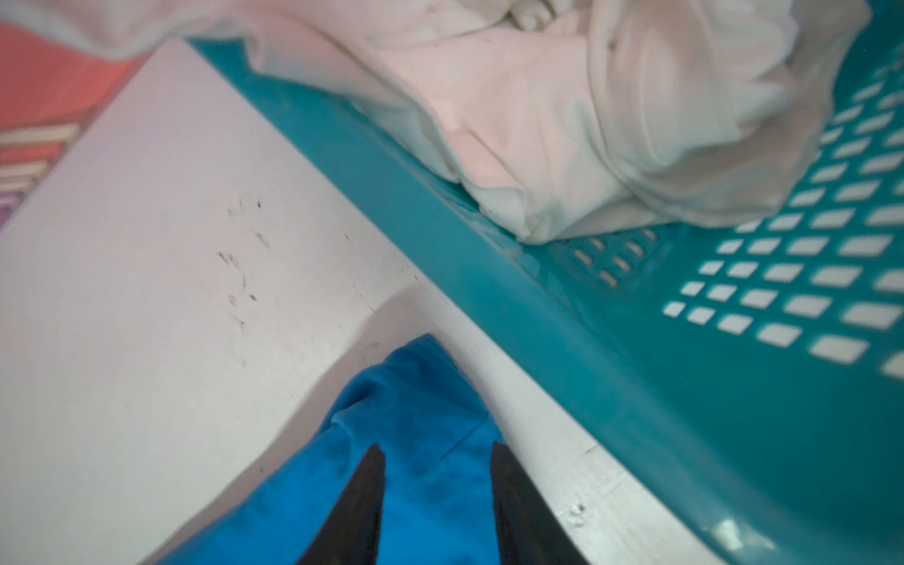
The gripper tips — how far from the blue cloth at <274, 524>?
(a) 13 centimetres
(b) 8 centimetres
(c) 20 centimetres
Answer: (a)
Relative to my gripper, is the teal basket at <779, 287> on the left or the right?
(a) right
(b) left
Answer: (a)
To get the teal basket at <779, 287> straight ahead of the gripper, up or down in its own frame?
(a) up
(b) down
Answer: (a)
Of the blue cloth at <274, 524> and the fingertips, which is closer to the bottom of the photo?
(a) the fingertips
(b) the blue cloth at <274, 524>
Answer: (b)
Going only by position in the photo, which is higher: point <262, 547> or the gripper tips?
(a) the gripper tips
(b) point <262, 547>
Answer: (a)
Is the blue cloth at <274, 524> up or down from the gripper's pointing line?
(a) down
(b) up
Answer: (a)
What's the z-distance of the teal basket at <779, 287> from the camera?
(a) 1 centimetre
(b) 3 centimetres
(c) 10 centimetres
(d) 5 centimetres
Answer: (c)
